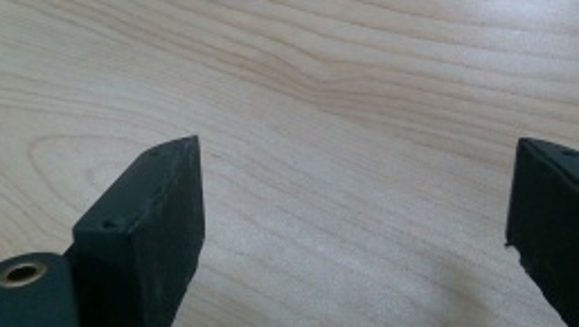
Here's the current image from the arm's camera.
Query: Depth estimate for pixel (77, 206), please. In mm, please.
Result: Somewhere near 136 mm.
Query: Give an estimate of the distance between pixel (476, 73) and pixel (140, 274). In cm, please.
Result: Around 12 cm, point to point.
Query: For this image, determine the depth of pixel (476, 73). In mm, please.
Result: 151 mm from the camera.
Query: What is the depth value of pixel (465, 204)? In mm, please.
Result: It's about 130 mm away.
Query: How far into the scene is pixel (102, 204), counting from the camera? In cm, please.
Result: Roughly 7 cm.
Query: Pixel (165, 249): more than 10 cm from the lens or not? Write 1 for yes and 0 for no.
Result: 0
